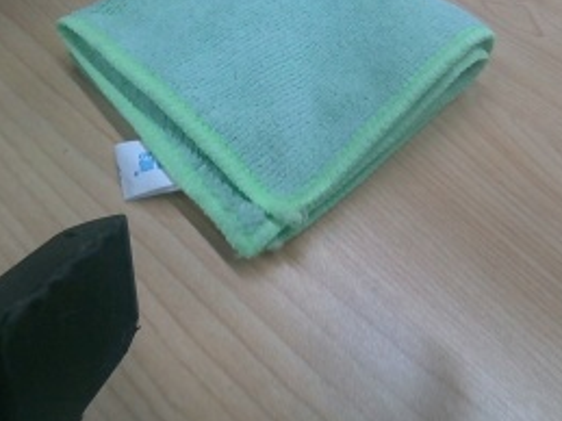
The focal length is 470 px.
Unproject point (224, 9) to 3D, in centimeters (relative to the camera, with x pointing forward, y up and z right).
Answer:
(18.1, 7.7, -2.1)

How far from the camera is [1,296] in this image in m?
0.065

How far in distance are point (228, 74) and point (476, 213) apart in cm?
9.9

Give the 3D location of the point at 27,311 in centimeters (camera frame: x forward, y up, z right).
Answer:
(6.3, -1.3, -3.3)

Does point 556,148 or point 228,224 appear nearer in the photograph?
point 228,224

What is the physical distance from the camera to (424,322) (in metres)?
0.145

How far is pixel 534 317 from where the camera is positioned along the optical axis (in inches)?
5.67

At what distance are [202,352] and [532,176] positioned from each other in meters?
0.131

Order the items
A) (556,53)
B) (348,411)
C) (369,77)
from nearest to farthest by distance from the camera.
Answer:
(348,411)
(369,77)
(556,53)

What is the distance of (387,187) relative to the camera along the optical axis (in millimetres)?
168

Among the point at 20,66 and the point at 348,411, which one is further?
the point at 20,66

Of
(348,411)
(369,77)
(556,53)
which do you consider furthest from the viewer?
(556,53)

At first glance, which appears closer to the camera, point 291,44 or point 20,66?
point 291,44

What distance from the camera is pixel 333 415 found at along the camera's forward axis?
0.443 ft

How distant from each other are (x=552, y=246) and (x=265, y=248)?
0.098 meters

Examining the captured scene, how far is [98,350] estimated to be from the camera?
79 mm

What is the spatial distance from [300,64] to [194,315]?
0.306 feet

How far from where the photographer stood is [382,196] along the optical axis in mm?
166

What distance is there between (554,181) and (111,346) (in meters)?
0.157

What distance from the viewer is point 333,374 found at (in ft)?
0.460

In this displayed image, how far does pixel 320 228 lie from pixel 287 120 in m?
0.038

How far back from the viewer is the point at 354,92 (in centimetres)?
16.0

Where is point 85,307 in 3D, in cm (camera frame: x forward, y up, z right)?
(7.6, -1.5, -3.0)
